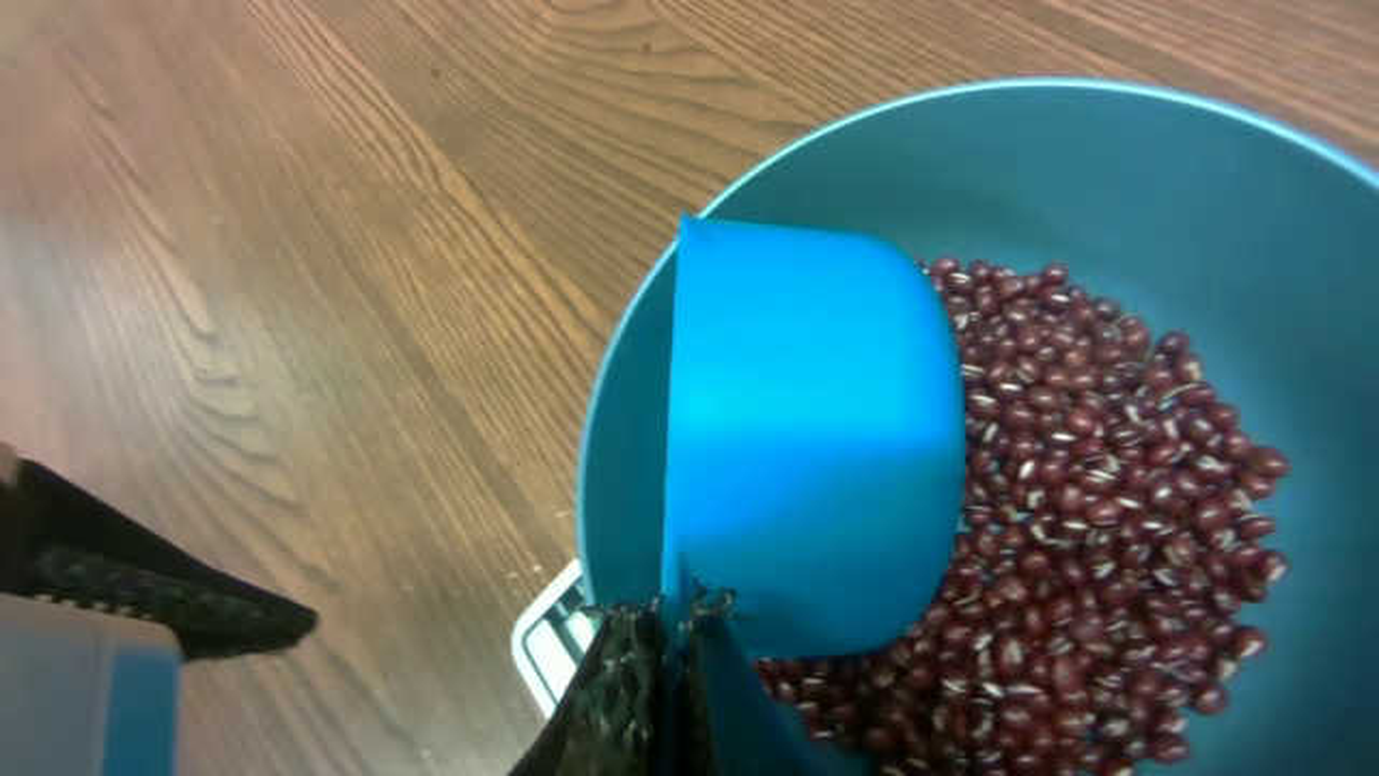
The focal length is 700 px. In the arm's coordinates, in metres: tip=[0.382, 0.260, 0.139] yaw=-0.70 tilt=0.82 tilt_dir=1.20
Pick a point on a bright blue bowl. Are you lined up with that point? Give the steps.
Bright blue bowl: pixel (1203, 214)
Going straight down, the gripper lands at: (832, 635)
Gap right in the picture ≈ 0.095 m
Gap up in the picture ≈ 0.086 m
Picture right, in the arm's axes = (cos(yaw), sin(yaw)) = (cos(-0.70), sin(-0.70)) = (0.765, -0.644)
Picture up, in the arm's axes = (-sin(yaw), cos(yaw)) = (0.644, 0.765)
Move = gap right × picture right + gap up × picture up = 0.095 × (0.765, -0.644) + 0.086 × (0.644, 0.765) = (0.128, 0.005) m
Target = tip + move = (0.382, 0.260) + (0.128, 0.005) = (0.510, 0.265) m
Length of the move = √(0.128² + 0.005²) = 0.128 m
Lined up (within 0.02 m)? 0.128 ≥ 0.02, so no
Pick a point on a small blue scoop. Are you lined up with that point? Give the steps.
Small blue scoop: pixel (815, 378)
Going straight down, the gripper lands at: (832, 635)
Gap right in the picture ≈ 0.019 m, ignoring height (the point only appears left of the landing spot because of the viewpoint)
Gap up in the picture ≈ 0.036 m
Picture right, in the arm's axes = (cos(yaw), sin(yaw)) = (cos(-0.70), sin(-0.70)) = (0.765, -0.644)
Picture up, in the arm's axes = (-sin(yaw), cos(yaw)) = (0.644, 0.765)
Move = gap right × picture right + gap up × picture up = 0.019 × (0.765, -0.644) + 0.036 × (0.644, 0.765) = (0.038, 0.015) m
Target = tip + move = (0.382, 0.260) + (0.038, 0.015) = (0.420, 0.275) m
Length of the move = √(0.038² + 0.015²) = 0.041 m
Lined up (within 0.02 m)? 0.041 ≥ 0.02, so no
